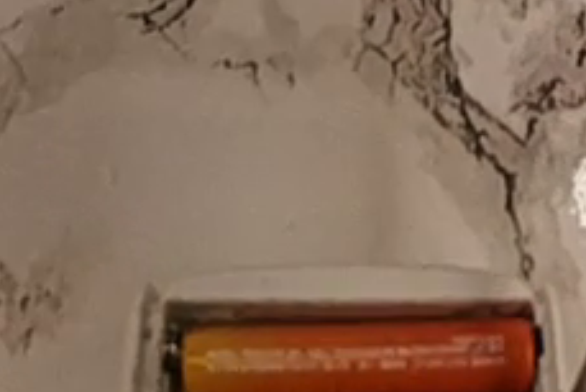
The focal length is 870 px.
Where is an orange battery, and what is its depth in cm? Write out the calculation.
Position in the image: (431, 359)
Endpoints: (182, 359), (536, 359)
Size in pixels = 536 − 182 = 354 px
Real size ≈ 4.2 cm
Distance from the camera = focal length × real size ÷ size in pixels = 870 × 4.2 ÷ 354 = 10.3 cm
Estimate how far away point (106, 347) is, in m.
0.129
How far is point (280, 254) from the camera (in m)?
0.135
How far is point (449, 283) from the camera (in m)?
0.105
